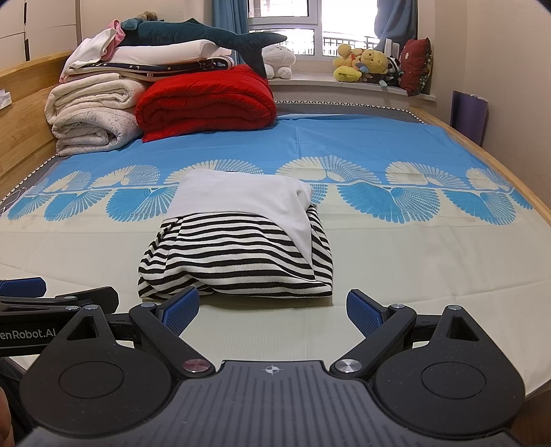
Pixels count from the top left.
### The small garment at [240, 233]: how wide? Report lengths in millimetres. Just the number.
263

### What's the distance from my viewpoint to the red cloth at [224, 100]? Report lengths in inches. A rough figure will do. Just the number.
34

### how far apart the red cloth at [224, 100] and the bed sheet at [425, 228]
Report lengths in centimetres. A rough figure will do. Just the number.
80

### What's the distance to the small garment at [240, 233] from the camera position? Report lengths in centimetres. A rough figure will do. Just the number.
35

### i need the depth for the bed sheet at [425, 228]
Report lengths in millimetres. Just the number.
454

